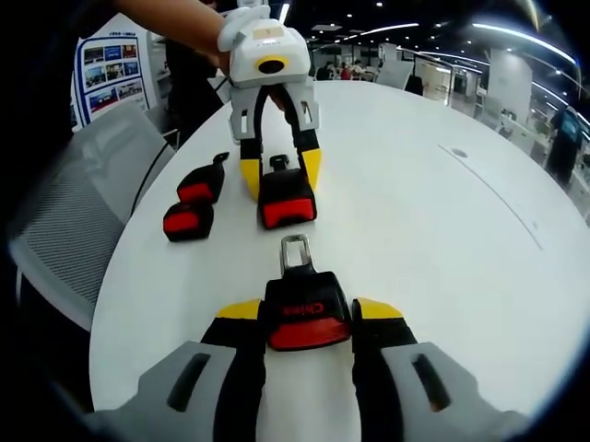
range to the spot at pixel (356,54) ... 448.1 centimetres.
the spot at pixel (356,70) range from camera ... 455.5 centimetres.
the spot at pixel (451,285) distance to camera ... 11.9 centimetres.
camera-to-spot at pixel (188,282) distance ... 14.6 centimetres.
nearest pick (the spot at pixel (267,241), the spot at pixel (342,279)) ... The spot at pixel (342,279).
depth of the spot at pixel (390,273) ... 13.8 centimetres.
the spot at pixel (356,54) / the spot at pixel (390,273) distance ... 704.5 centimetres.
